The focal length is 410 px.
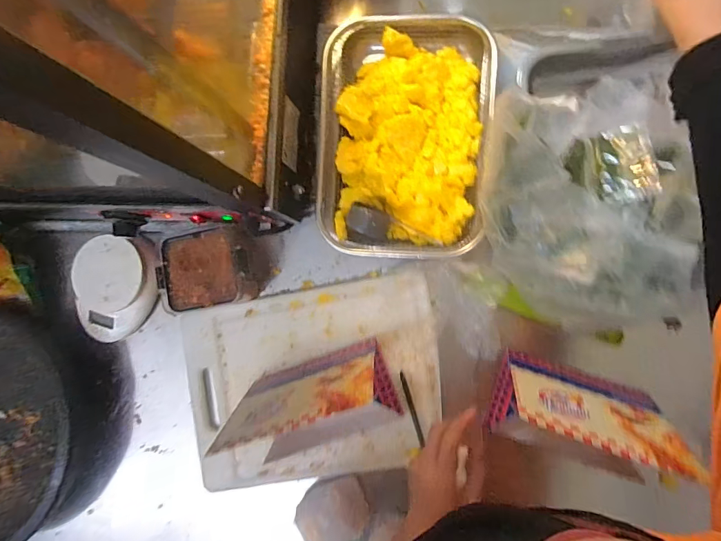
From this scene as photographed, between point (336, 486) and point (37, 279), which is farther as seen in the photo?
point (37, 279)

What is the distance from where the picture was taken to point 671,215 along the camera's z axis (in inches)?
16.75

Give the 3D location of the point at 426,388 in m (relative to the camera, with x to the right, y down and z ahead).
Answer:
(0.086, 0.152, 0.525)

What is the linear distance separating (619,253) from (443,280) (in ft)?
0.63

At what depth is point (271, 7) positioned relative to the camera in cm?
46.0

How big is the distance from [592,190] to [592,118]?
3.78 inches

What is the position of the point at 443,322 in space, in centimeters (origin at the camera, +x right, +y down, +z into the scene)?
(10.7, 6.7, 52.0)

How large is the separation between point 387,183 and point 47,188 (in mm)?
454

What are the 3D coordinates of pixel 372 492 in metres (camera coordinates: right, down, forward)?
(0.017, 0.301, 0.557)

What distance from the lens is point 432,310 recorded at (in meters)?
0.53

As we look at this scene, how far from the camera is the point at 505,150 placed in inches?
16.86

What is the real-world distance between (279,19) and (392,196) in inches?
9.30

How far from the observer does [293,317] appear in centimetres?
57.0

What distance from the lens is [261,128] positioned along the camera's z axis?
44.9 cm

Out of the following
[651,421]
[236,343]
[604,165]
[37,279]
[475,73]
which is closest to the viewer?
[651,421]

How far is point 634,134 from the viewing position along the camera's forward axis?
0.45 meters

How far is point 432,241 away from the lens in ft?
1.71

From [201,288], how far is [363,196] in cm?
24.2

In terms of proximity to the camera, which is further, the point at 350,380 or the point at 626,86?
the point at 626,86

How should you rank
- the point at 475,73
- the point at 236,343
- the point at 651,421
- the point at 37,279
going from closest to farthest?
the point at 651,421, the point at 475,73, the point at 236,343, the point at 37,279

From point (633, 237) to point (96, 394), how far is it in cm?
70.7

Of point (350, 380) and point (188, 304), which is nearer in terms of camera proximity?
point (350, 380)

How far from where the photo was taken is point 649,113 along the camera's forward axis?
45.1cm
